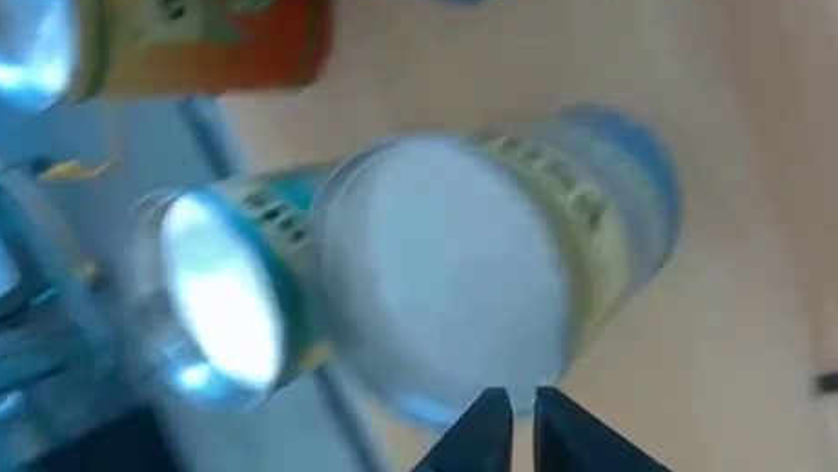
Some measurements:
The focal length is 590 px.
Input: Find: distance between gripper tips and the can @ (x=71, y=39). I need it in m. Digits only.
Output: 0.160
